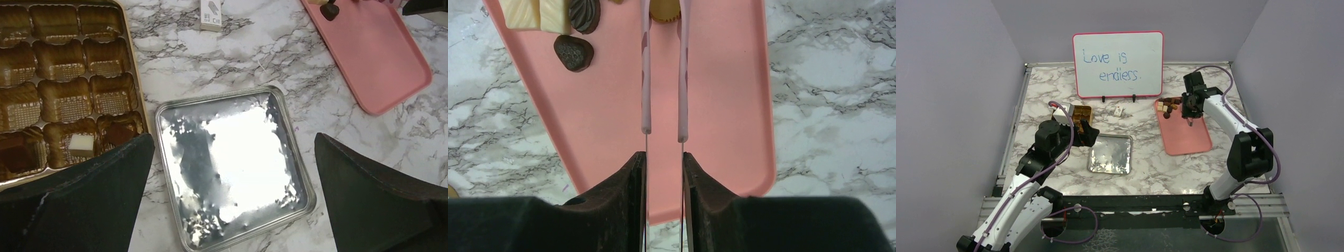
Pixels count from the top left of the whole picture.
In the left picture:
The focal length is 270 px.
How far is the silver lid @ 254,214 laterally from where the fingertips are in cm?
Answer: Right 1.7 centimeters.
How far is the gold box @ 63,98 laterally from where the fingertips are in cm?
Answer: Left 19.1 centimeters.
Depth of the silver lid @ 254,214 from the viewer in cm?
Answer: Approximately 34.3 centimeters.
